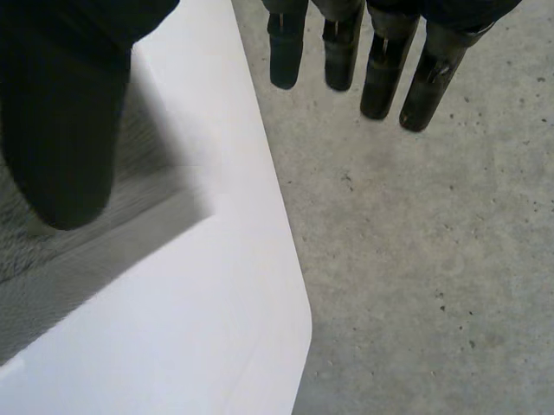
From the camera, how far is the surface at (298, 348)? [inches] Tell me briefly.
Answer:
In this image, the depth of the surface at (298, 348) is roughly 19.2 inches.
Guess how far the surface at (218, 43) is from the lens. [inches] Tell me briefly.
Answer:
The range from the camera to the surface at (218, 43) is 16.4 inches.
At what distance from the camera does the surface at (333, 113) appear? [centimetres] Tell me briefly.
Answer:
In this image, the depth of the surface at (333, 113) is roughly 50.2 centimetres.
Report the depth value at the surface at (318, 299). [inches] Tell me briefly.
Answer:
The surface at (318, 299) has a depth from the camera of 22.9 inches.
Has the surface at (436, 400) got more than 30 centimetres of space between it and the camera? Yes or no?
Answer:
yes
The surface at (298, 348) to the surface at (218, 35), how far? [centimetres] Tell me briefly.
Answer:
The 3D distance between the surface at (298, 348) and the surface at (218, 35) comes to 43.7 centimetres.
